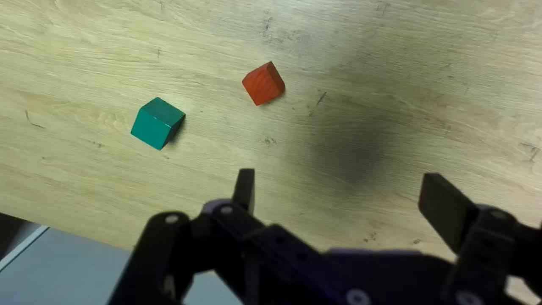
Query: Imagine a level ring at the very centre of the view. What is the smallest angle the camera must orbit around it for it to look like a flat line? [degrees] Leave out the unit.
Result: 59
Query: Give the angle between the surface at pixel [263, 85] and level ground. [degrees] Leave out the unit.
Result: 7
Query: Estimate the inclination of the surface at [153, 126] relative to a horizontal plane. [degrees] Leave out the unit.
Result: 2
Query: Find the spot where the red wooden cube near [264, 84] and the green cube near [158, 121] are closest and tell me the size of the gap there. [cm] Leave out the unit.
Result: 12.0
